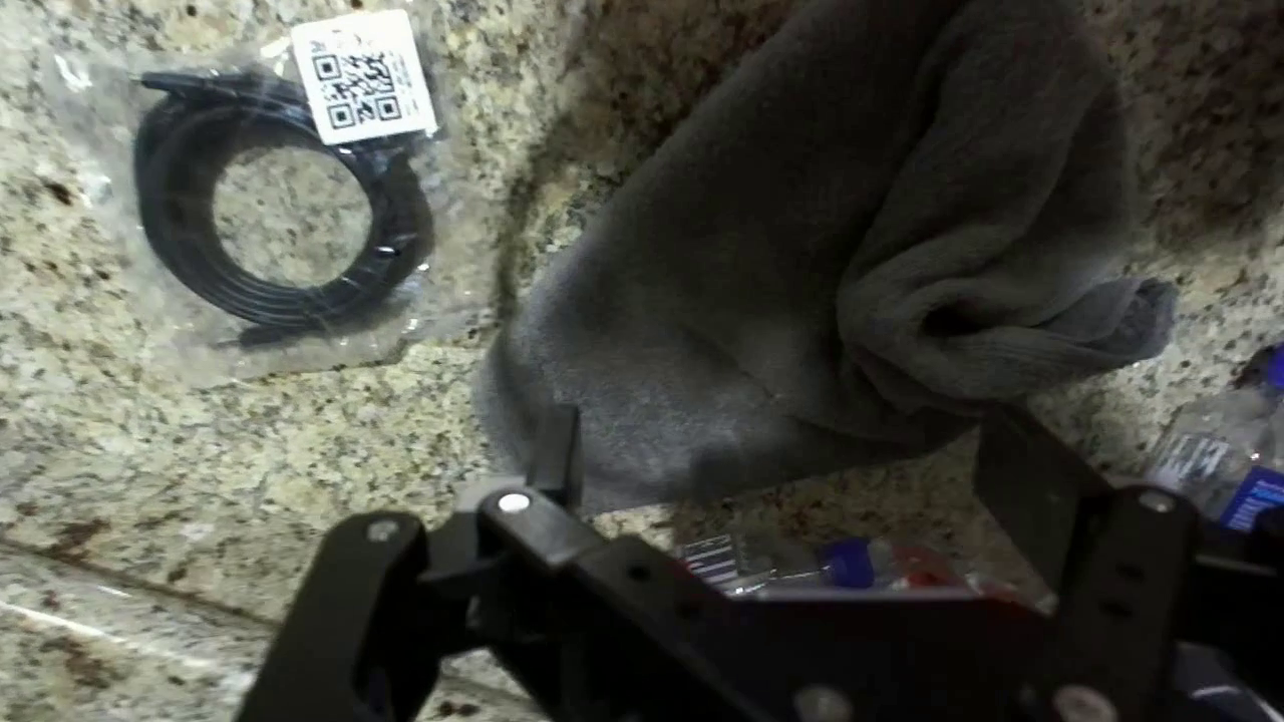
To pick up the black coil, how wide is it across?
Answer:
Around 14 centimeters
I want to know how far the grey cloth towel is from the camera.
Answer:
Around 36 centimeters
